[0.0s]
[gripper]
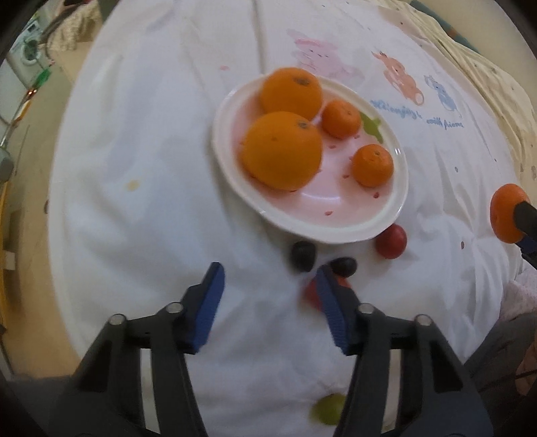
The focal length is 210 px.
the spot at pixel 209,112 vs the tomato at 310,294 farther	The spot at pixel 209,112.
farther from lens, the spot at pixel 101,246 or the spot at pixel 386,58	The spot at pixel 386,58.
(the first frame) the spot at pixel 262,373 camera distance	12.1 cm.
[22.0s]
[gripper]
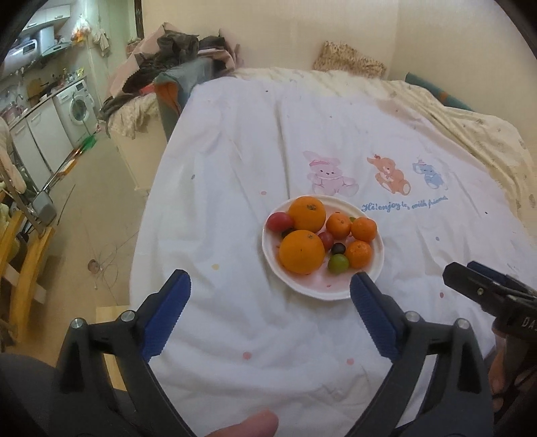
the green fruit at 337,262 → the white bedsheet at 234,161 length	29.5 cm.
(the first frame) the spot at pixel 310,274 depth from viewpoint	15.8 cm.
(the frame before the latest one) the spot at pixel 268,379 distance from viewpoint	11.9 cm.
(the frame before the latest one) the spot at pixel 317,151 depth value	14.6 cm.
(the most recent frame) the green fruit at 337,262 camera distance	28.5 cm.
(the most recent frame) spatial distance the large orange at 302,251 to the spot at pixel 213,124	38.1 cm.
